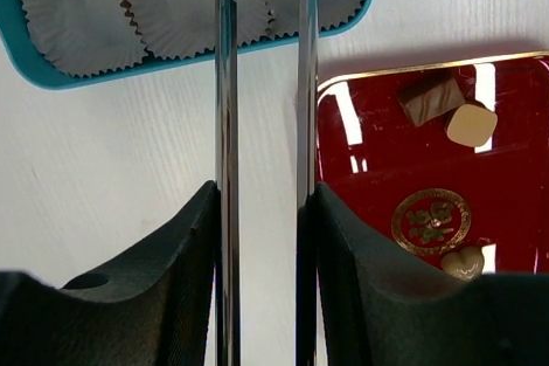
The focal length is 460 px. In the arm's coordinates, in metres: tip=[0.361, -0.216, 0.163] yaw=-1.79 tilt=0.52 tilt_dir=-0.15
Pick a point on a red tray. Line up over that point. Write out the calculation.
Red tray: pixel (499, 195)
Spot straight below the gripper: (276, 83)
Gap right in the image ≈ 0.152 m
Gap up in the image ≈ -0.076 m
Image right, in the arm's axes = (cos(yaw), sin(yaw)) = (cos(-1.79), sin(-1.79)) = (-0.217, -0.976)
Image up, in the arm's axes = (-sin(yaw), cos(yaw)) = (0.976, -0.217)
Move = gap right · image right + gap up · image up = 0.152 · (-0.217, -0.976) + (-0.076) · (0.976, -0.217) = (-0.107, -0.132) m
New position = tip + move = (0.361, -0.216) + (-0.107, -0.132) = (0.254, -0.348) m
Distance to move = √((-0.107)² + (-0.132)²) = 0.170 m
Lined up before the move (within 0.02 m)? 0.170 ≥ 0.02, so no
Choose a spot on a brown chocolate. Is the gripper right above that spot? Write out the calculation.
Brown chocolate: pixel (433, 96)
Spot straight below the gripper: (276, 83)
Gap right in the image ≈ 0.094 m
Gap up in the image ≈ -0.003 m
Image right, in the arm's axes = (cos(yaw), sin(yaw)) = (cos(-1.79), sin(-1.79)) = (-0.217, -0.976)
Image up, in the arm's axes = (-sin(yaw), cos(yaw)) = (0.976, -0.217)
Move = gap right · image right + gap up · image up = 0.094 · (-0.217, -0.976) + (-0.003) · (0.976, -0.217) = (-0.023, -0.091) m
New position = tip + move = (0.361, -0.216) + (-0.023, -0.091) = (0.338, -0.307) m
Distance to move = √((-0.023)² + (-0.091)²) = 0.094 m
Lined up (within 0.02 m)? 0.094 ≥ 0.02, so no
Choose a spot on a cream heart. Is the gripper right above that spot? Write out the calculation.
Cream heart: pixel (463, 263)
Spot straight below the gripper: (276, 83)
Gap right in the image ≈ 0.132 m
Gap up in the image ≈ -0.125 m
Image right, in the arm's axes = (cos(yaw), sin(yaw)) = (cos(-1.79), sin(-1.79)) = (-0.217, -0.976)
Image up, in the arm's axes = (-sin(yaw), cos(yaw)) = (0.976, -0.217)
Move = gap right · image right + gap up · image up = 0.132 · (-0.217, -0.976) + (-0.125) · (0.976, -0.217) = (-0.151, -0.102) m
New position = tip + move = (0.361, -0.216) + (-0.151, -0.102) = (0.210, -0.318) m
Distance to move = √((-0.151)² + (-0.102)²) = 0.182 m
Lined up (within 0.02 m)? 0.182 ≥ 0.02, so no
